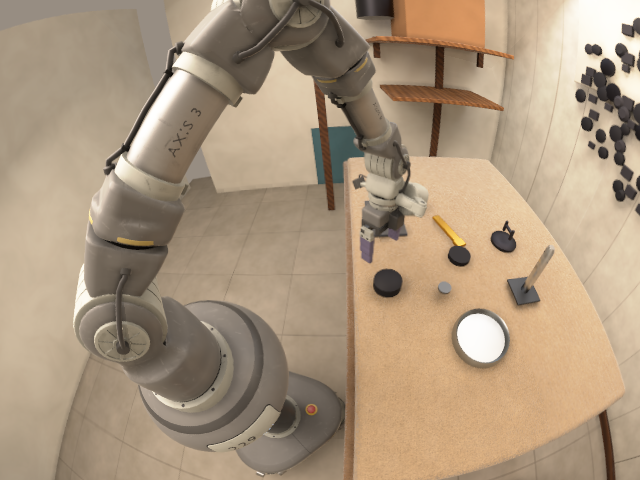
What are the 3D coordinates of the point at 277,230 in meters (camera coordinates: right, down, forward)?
(-0.350, -0.078, 2.072)

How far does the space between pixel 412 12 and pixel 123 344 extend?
71.78 inches

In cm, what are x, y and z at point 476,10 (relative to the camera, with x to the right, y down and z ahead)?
(97.3, -142.7, 89.4)

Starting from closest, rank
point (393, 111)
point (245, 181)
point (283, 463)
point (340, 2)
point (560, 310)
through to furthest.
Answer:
1. point (560, 310)
2. point (283, 463)
3. point (340, 2)
4. point (393, 111)
5. point (245, 181)

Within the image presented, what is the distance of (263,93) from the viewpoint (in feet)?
6.334

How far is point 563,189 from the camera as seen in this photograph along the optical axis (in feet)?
3.812

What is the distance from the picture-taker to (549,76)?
1.004 meters

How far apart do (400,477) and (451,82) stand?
8.240 ft

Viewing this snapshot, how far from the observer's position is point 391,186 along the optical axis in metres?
0.451

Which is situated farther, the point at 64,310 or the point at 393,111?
the point at 393,111

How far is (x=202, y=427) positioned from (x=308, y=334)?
1.100 meters

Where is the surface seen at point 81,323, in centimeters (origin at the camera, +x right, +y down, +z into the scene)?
(-23.5, 8.2, 16.2)

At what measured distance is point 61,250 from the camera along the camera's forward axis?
3.691 feet

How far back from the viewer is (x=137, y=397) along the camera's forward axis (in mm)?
1060

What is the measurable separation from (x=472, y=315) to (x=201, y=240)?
2.110 metres

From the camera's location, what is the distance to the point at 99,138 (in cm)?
141.8

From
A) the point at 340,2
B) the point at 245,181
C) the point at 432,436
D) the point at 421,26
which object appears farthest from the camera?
the point at 245,181

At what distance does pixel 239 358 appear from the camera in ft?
1.232

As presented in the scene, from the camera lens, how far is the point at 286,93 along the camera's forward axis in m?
1.930

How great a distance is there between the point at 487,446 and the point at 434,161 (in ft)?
4.320

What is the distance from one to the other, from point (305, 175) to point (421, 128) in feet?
4.016

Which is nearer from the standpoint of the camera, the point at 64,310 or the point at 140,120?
the point at 140,120

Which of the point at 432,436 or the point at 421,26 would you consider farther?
the point at 421,26
